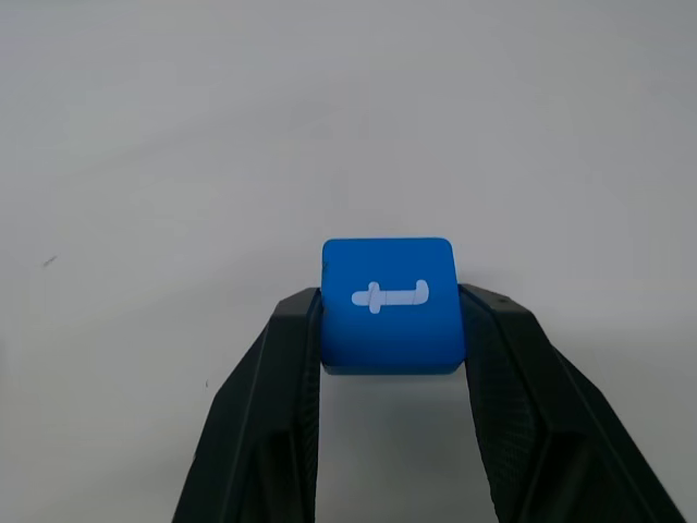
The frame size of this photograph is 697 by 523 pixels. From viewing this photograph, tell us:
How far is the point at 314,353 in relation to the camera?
0.075 m

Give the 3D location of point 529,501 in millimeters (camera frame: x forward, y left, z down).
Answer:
(64, -28, 36)

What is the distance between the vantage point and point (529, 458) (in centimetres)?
6.1

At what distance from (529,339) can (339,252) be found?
0.143 feet

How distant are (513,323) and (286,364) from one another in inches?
1.52

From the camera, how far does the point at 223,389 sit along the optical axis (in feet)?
0.215

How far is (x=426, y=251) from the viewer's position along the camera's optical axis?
0.095m

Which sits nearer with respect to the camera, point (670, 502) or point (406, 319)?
point (670, 502)

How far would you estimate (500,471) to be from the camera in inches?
2.75

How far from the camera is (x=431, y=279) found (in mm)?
91

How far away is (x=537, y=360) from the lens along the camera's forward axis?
0.066 metres

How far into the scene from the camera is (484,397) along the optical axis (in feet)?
0.251

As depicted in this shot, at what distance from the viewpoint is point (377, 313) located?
89 millimetres

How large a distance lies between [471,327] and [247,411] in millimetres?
46

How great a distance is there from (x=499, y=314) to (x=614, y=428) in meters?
0.024

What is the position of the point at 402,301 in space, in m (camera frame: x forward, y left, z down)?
(0.089, -0.012, 0.008)

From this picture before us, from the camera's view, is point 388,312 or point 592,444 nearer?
point 592,444

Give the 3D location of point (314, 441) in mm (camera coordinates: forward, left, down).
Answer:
(70, 5, 30)

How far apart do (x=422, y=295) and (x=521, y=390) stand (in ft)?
0.101
